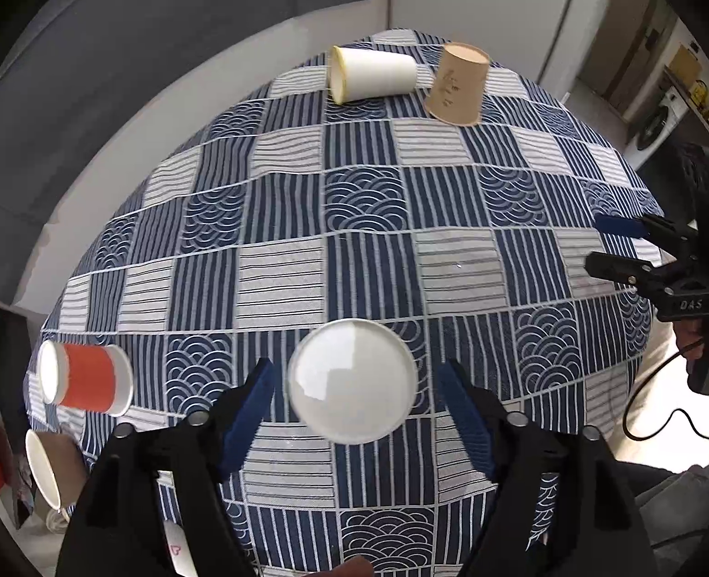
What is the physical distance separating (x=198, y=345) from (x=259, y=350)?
0.057 meters

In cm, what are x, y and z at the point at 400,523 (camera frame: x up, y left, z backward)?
(-18.0, -3.5, -15.8)

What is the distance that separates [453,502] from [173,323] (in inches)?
10.89

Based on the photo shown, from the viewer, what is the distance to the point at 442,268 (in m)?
0.218

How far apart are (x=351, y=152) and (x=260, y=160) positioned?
9.3 centimetres

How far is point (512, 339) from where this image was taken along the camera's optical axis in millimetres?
197

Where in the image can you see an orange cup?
[85, 379]

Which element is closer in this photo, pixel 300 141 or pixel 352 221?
pixel 352 221

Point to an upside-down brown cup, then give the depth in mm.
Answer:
(458, 86), 221 mm

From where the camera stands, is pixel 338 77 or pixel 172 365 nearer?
pixel 172 365

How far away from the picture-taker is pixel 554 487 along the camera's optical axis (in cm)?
15.2

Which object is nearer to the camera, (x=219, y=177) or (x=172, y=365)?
(x=172, y=365)

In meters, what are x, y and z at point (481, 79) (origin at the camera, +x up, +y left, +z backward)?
(0.214, -0.130, -0.209)

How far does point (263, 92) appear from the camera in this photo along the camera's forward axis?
0.990 feet

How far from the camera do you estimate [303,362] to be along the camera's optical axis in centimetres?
11.2

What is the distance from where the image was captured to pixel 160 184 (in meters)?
0.259

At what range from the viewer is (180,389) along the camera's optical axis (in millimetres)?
197

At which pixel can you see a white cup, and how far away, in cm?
[373,74], 23.8 cm

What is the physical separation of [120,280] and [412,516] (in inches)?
14.06

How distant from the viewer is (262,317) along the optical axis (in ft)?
0.696
